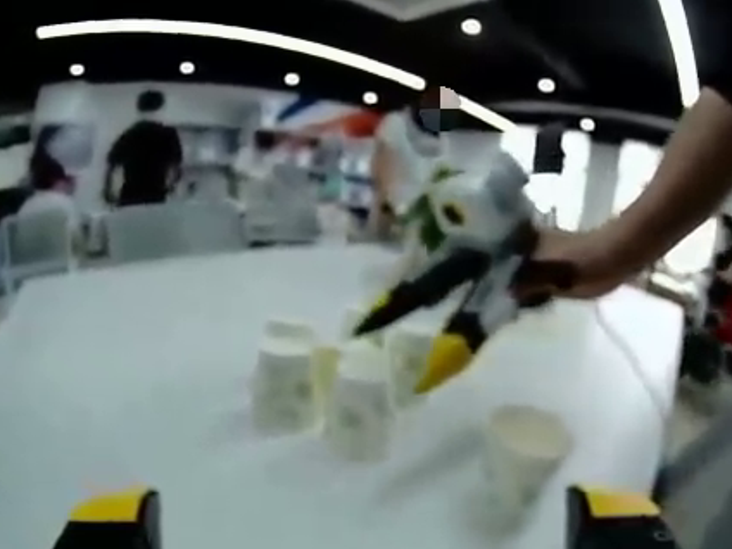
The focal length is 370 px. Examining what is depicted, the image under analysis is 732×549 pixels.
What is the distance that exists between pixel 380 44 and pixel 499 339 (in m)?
4.12

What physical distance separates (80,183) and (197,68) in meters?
2.71

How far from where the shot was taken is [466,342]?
0.852 feet

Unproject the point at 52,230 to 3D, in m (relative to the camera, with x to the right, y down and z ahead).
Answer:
(-1.679, -0.331, 1.451)

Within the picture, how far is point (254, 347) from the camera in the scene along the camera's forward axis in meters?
0.50

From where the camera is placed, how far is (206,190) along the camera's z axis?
4.61 meters

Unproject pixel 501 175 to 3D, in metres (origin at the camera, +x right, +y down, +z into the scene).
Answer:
(0.105, -0.080, 0.267)

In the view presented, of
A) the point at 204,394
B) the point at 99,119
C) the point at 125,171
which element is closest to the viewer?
the point at 204,394

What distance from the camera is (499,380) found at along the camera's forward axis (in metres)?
0.48

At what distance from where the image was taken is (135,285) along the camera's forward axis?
0.73 m

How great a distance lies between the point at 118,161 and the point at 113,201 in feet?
0.90

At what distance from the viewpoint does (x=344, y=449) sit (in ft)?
1.01

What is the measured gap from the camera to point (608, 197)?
4090 mm

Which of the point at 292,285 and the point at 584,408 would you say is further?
the point at 292,285

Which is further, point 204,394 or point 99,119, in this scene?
point 99,119

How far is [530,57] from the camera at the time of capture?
3.19 meters

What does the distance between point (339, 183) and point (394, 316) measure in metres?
5.24

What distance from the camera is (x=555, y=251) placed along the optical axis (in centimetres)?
27.6

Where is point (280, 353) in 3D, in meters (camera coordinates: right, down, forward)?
(-0.078, 0.071, 0.323)

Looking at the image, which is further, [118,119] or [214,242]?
[118,119]

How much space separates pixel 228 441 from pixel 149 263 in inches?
33.44

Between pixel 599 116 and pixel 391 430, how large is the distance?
16.419ft

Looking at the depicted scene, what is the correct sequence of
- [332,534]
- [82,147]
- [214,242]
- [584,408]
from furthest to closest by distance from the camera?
[82,147]
[214,242]
[584,408]
[332,534]
